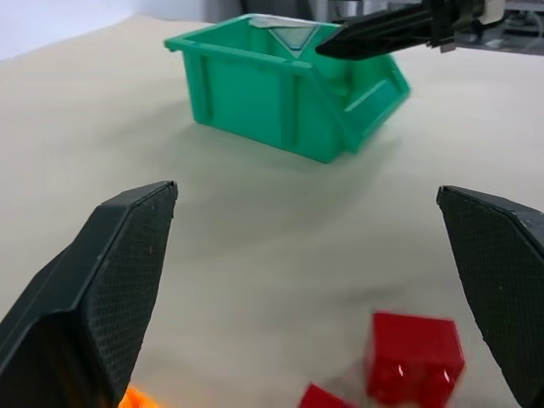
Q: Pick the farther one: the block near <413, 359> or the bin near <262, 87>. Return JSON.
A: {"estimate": "bin"}
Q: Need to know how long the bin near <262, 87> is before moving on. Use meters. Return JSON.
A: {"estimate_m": 0.211}
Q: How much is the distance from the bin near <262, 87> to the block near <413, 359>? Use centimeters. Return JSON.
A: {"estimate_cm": 23.0}
